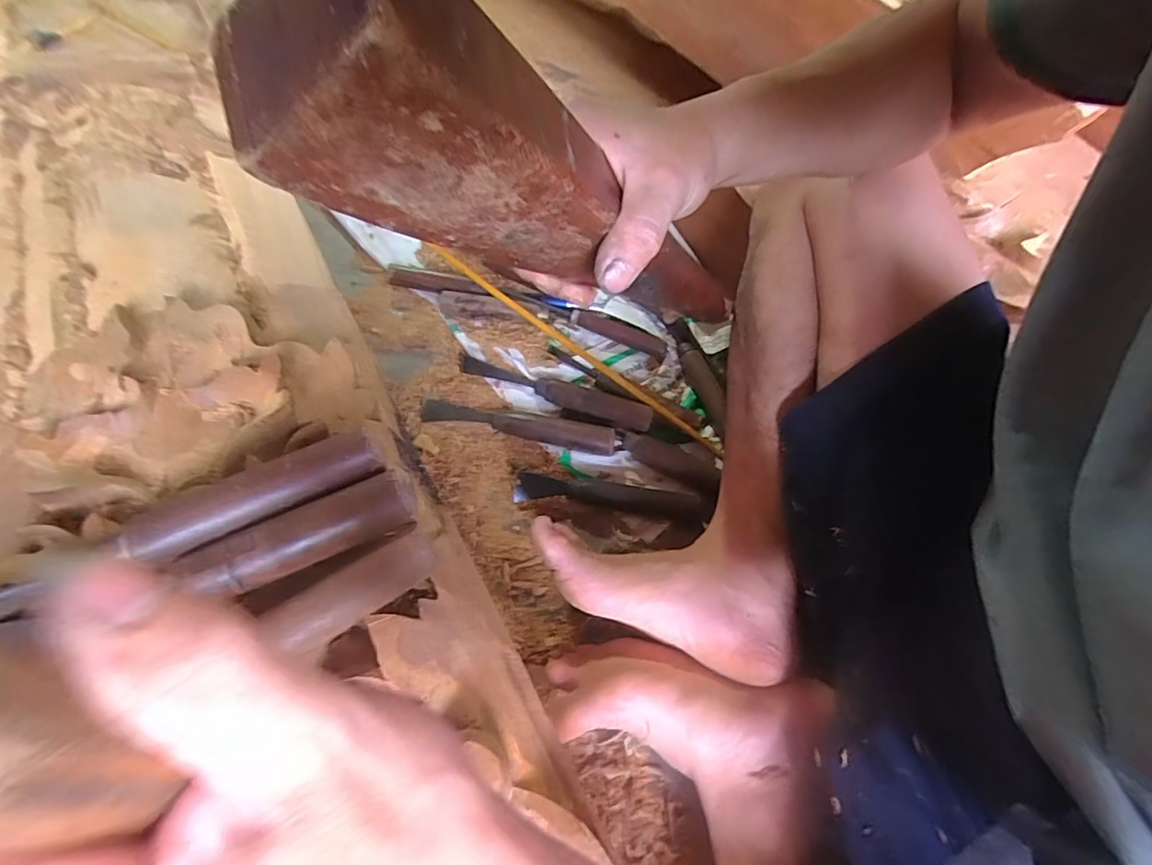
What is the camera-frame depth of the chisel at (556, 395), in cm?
56.7
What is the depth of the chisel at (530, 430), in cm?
54.8
